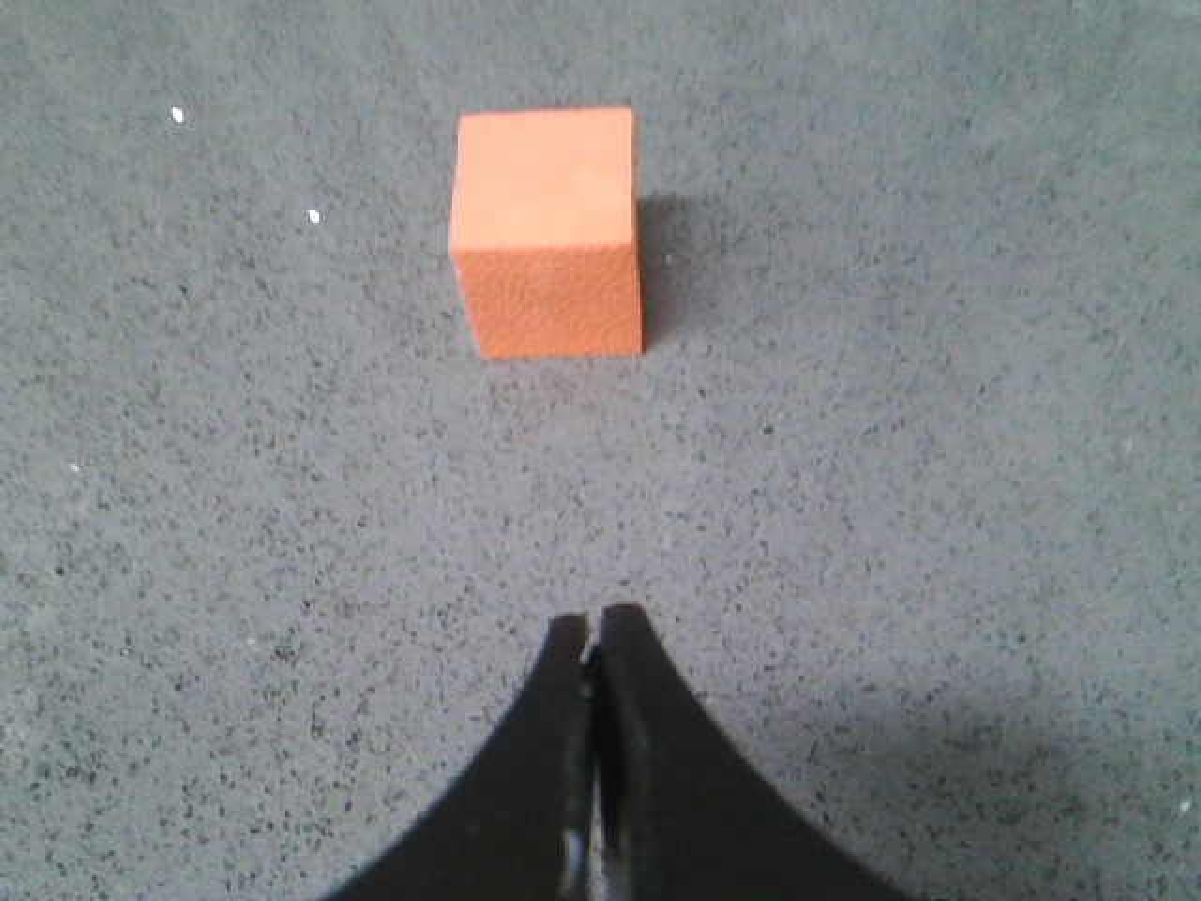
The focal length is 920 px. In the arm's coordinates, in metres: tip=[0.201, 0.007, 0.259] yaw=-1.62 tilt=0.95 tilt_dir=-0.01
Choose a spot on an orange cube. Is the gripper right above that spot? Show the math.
Orange cube: at (545, 224)
Spot straight below the gripper: (656, 877)
Offset right in the image ≈ -0.024 m
Offset up in the image ≈ 0.176 m
Image right, in the arm's axes = (cos(yaw), sin(yaw)) = (cos(-1.62), sin(-1.62)) = (-0.049, -0.999)
Image up, in the arm's axes = (-sin(yaw), cos(yaw)) = (0.999, -0.049)
Move = offset right × image right + offset up × image up = -0.024 × (-0.049, -0.999) + 0.176 × (0.999, -0.049) = (0.177, 0.015) m
Goal = tip + move = (0.201, 0.007) + (0.177, 0.015) = (0.378, 0.022) m
Length of the move = √(0.177² + 0.015²) = 0.178 m
Lined up (within 0.02 m)? 0.178 ≥ 0.02, so no
